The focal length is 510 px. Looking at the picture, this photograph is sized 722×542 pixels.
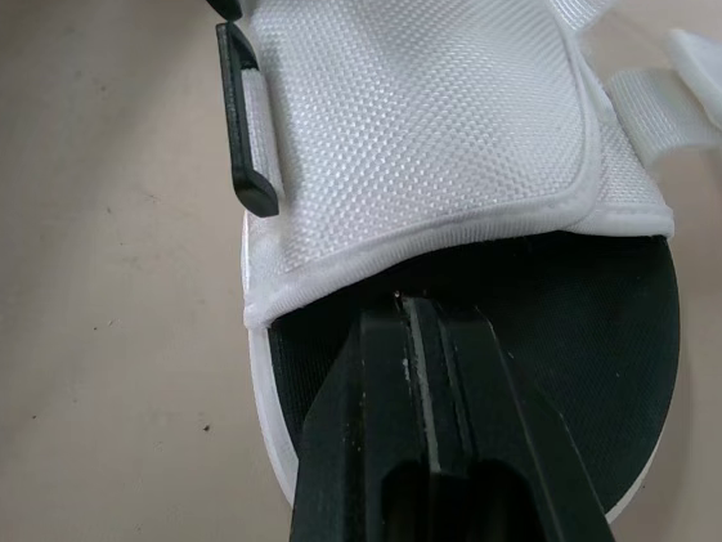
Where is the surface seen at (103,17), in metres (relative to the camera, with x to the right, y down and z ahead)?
(-0.093, -0.092, 0.180)

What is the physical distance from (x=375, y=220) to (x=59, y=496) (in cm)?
8.1

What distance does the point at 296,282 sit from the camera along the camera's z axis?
8.7cm

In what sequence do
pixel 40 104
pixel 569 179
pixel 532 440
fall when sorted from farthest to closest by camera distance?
1. pixel 40 104
2. pixel 569 179
3. pixel 532 440

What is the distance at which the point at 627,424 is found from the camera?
10.7cm

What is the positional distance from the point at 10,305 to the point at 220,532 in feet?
0.236

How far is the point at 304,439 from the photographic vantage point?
0.065m

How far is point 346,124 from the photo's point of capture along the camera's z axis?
93 millimetres

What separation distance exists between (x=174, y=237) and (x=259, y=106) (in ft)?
0.179

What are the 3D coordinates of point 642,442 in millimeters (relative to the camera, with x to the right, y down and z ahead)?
(61, 37, 107)

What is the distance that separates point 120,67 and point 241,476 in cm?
13.8

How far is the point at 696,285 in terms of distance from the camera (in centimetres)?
13.9

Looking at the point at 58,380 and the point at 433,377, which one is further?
the point at 58,380

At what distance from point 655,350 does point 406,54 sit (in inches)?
3.40

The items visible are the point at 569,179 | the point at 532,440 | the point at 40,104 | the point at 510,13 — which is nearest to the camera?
the point at 532,440

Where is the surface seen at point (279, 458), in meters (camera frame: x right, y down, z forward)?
(-0.015, 0.036, 0.097)

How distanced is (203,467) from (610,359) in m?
0.089

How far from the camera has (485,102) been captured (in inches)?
3.87

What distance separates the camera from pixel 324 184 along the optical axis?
8.9 centimetres

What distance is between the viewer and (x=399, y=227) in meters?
0.084

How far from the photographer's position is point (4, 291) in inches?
4.71

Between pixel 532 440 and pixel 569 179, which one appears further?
pixel 569 179

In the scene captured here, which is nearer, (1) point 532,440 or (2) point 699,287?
(1) point 532,440
